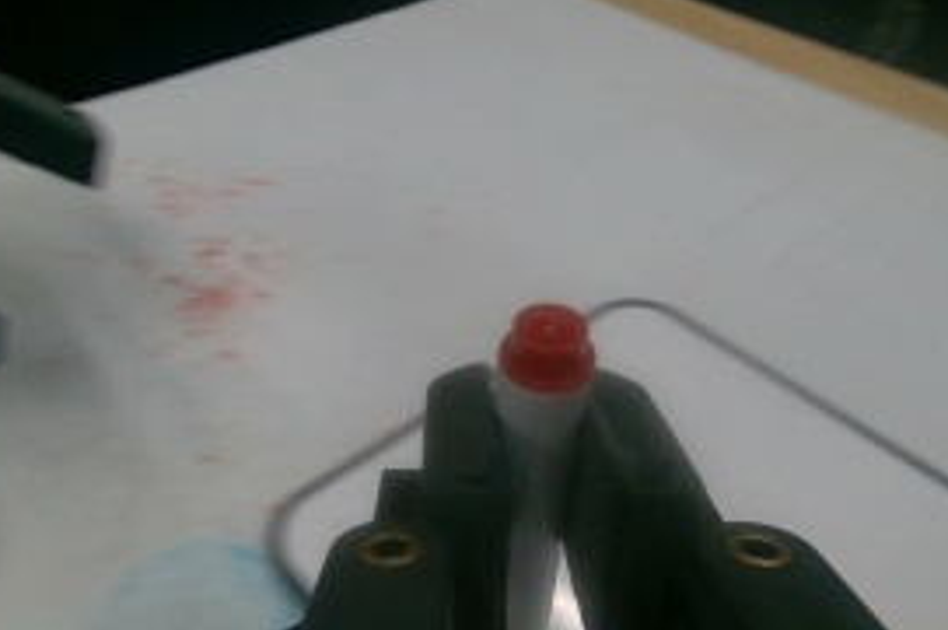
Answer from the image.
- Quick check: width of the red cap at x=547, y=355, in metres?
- 0.011 metres
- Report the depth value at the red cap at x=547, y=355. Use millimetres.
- 88 millimetres
